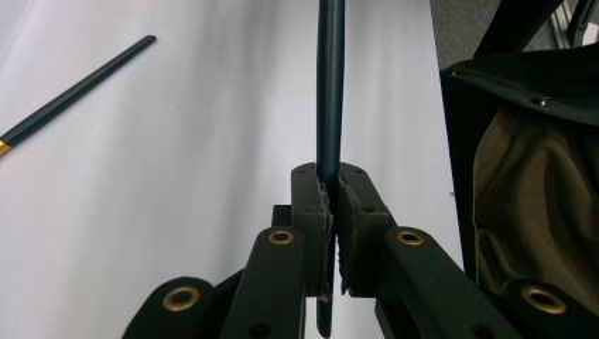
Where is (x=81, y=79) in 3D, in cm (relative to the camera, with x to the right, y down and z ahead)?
(-14.1, -5.8, 19.8)

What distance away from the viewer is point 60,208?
16.9 cm

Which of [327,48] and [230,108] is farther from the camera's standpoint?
[230,108]

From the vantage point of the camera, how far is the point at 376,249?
0.079m

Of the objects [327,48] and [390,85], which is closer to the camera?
[327,48]

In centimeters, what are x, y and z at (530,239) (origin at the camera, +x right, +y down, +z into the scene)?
(18.4, 5.6, 24.0)

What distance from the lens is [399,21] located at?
0.230 meters

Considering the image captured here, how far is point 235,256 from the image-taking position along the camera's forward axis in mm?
166

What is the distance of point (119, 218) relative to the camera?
0.554ft

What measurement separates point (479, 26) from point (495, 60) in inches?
37.95

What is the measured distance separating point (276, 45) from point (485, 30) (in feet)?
4.068

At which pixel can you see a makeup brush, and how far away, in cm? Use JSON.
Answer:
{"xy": [328, 99], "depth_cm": 9.6}

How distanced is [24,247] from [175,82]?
0.409 ft

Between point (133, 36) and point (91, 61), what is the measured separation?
3.3 cm

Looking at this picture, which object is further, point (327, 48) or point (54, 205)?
point (54, 205)

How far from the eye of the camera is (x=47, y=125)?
185 mm

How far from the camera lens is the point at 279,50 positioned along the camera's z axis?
214 mm

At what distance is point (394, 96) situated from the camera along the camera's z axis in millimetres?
206
